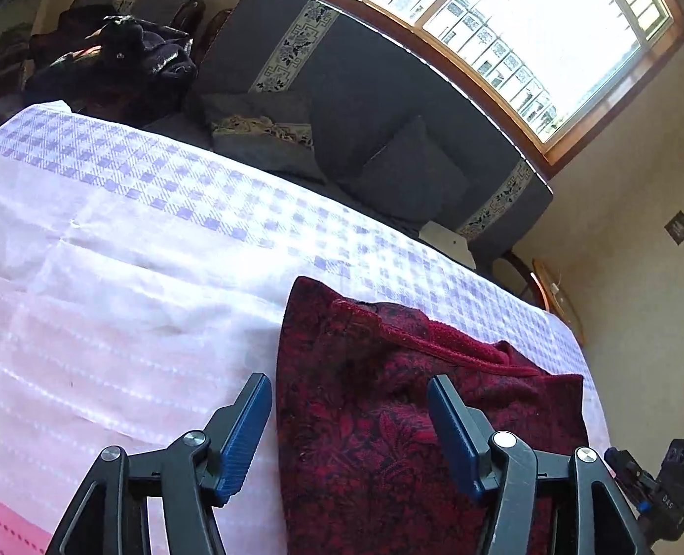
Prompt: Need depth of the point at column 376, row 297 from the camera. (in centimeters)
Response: 29.0

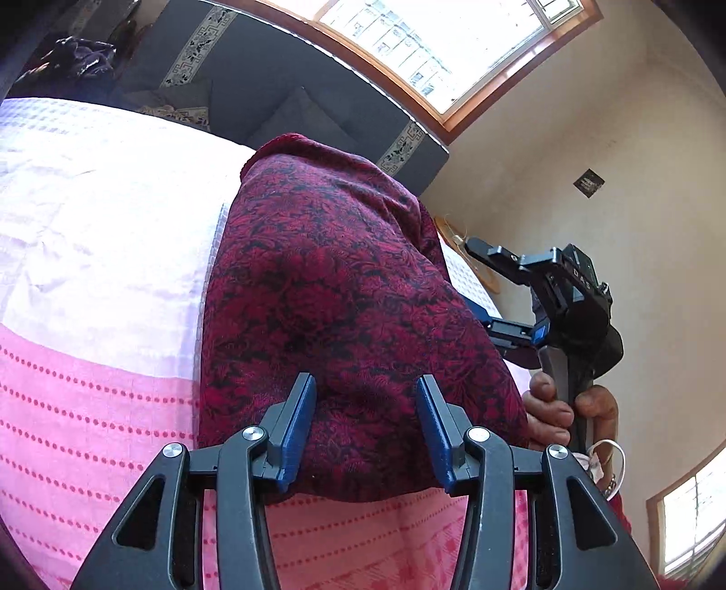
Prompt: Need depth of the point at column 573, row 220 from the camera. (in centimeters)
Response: 128.5

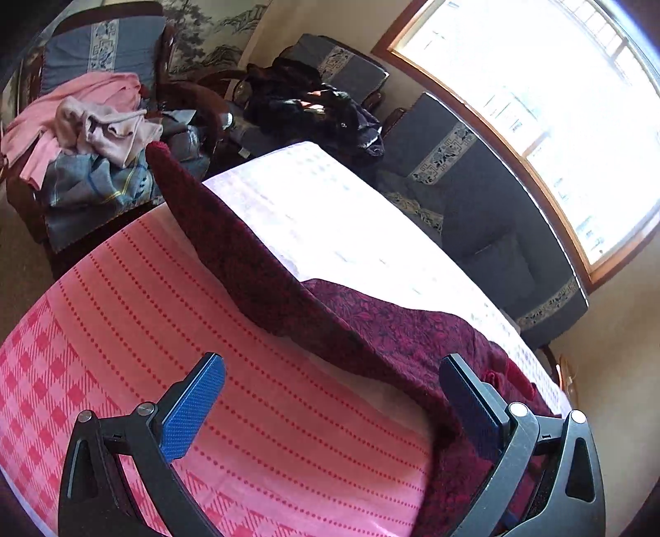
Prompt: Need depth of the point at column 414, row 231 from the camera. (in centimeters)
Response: 44.1

